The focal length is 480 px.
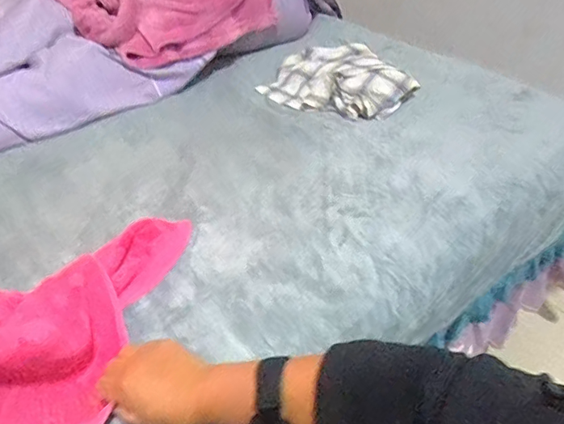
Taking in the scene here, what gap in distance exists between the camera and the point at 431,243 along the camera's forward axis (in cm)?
64.8

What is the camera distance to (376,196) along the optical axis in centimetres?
72.5

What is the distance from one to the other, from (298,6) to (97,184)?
0.652m

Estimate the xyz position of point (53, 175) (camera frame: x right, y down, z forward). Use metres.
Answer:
(-0.382, -0.060, 0.807)

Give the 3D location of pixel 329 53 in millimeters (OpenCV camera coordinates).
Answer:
(102, -340, 1035)

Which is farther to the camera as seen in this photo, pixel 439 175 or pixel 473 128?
pixel 473 128

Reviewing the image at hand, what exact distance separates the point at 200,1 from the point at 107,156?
40.5 centimetres

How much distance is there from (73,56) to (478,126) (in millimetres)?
780

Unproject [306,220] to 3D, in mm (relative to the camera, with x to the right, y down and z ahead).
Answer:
(35, 12, 689)

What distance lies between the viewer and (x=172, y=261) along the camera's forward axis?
2.104ft

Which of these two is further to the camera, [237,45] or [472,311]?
[237,45]

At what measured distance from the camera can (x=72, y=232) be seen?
2.328 ft

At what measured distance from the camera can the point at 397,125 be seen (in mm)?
875

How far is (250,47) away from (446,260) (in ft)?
2.242

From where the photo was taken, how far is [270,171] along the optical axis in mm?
786

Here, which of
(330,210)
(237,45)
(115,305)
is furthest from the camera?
(237,45)

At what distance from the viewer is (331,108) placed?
0.920m

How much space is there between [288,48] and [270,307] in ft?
2.373

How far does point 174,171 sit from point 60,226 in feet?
0.648

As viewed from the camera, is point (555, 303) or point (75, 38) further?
point (555, 303)

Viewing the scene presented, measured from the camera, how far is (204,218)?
2.318 feet

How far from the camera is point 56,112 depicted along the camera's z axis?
36.17 inches

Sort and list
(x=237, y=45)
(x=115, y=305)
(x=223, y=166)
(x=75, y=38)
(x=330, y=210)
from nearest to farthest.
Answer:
(x=115, y=305)
(x=330, y=210)
(x=223, y=166)
(x=75, y=38)
(x=237, y=45)
